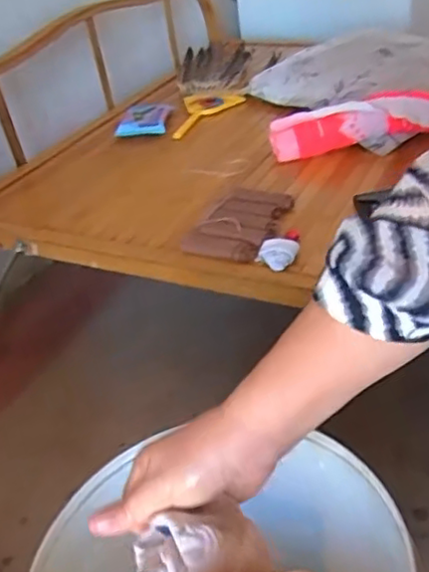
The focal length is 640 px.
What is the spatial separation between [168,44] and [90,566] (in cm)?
124.2

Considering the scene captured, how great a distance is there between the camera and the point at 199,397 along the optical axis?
3.608 ft

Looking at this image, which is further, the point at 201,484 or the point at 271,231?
the point at 271,231

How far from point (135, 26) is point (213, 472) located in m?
1.223

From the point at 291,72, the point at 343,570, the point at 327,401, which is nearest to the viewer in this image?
the point at 327,401

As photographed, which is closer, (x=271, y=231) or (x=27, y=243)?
(x=271, y=231)

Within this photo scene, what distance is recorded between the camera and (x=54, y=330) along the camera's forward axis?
51.96 inches

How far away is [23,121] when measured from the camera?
126.1cm

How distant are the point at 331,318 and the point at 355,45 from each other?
97.4 centimetres

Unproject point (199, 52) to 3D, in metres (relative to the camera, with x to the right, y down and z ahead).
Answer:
(-0.035, -0.587, 1.593)

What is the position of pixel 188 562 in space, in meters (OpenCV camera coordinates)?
(-0.014, 0.164, 0.397)

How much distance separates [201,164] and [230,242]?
30.7 cm

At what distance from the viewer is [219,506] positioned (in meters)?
0.439

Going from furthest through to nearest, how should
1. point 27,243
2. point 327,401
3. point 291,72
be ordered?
point 291,72
point 27,243
point 327,401

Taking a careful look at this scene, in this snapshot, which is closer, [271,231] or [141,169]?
[271,231]

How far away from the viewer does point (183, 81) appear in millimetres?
1469

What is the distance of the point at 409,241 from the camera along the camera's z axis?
368 mm

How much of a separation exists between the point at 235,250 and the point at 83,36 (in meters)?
0.694

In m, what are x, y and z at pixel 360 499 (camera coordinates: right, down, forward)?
(0.123, 0.177, 0.537)

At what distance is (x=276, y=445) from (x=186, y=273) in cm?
45.5

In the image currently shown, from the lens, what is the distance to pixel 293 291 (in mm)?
787

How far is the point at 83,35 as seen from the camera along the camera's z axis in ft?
4.214

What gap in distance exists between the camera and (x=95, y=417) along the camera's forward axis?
105.2 cm
